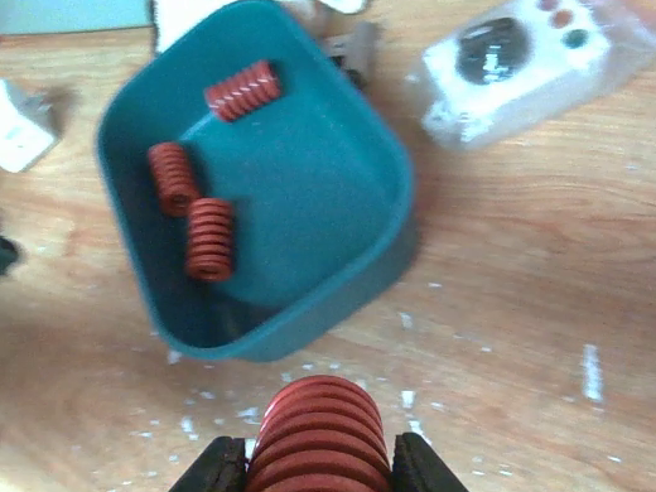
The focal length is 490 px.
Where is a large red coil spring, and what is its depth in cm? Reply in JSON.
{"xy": [167, 158], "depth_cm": 36.7}
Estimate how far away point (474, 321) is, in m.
0.266
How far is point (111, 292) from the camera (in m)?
0.385
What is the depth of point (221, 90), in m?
0.369
